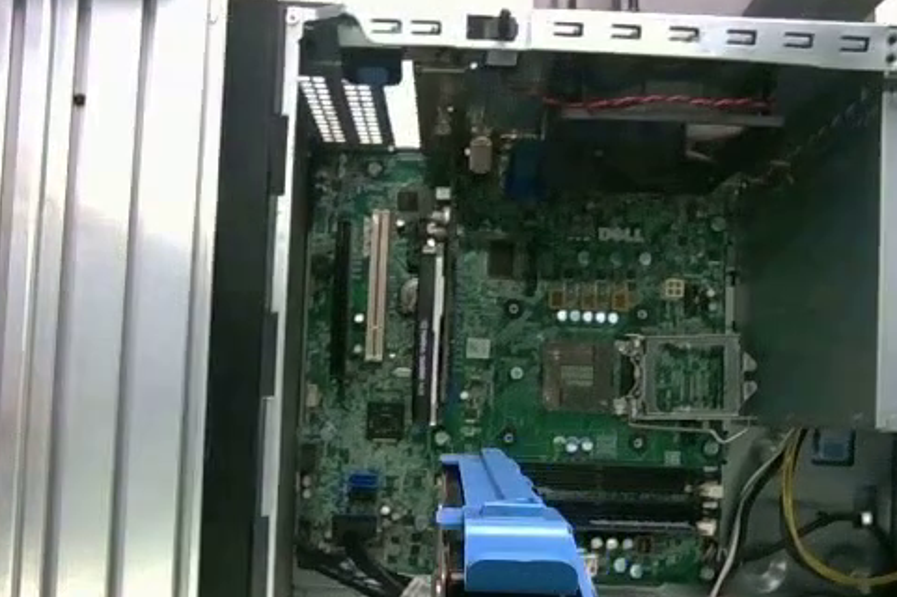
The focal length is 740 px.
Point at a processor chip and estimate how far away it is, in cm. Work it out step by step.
Position in the image: (579, 366)
Endpoints: (579, 340), (579, 411)
Size in the image = 411 - 340 = 71 px
Actual size ≈ 4.1 cm
Distance = focal length × actual size / size in the image = 740 × 4.1 / 71 = 42.7 cm
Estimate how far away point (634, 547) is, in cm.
42.0
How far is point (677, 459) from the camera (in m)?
0.428
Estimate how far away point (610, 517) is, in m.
0.419
